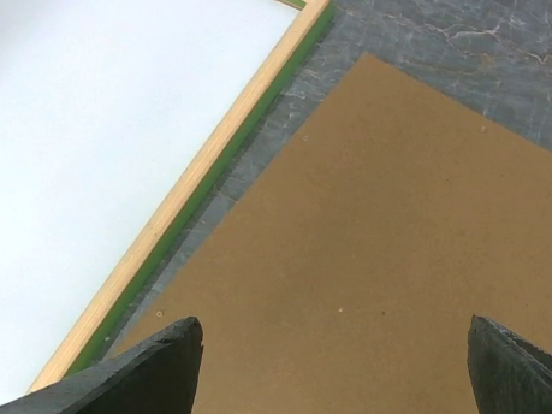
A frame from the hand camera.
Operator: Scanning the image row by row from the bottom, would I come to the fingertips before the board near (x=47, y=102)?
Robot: Yes.
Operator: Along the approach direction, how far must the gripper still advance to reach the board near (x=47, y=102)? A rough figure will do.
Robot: 287 mm.
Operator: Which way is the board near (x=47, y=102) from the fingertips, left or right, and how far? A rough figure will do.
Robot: 234 mm to the left.
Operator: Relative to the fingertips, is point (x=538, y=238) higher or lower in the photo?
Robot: Higher.
